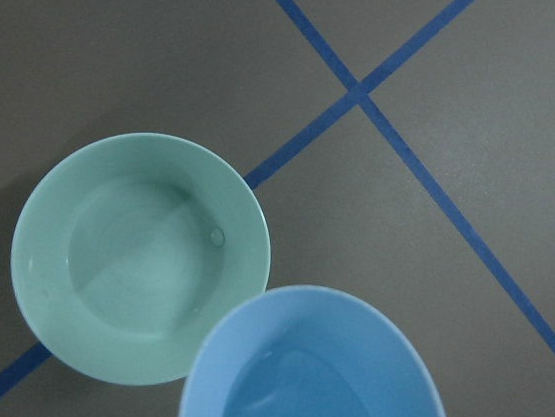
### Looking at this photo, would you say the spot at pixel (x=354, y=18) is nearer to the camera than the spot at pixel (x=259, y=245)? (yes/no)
No.

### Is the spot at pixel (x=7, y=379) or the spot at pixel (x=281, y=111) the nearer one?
The spot at pixel (x=7, y=379).

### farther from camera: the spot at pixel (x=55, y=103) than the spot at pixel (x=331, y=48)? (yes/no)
No.

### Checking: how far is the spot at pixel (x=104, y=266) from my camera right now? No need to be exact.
0.25m.

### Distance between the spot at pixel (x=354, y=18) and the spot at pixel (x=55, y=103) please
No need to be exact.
0.20m.

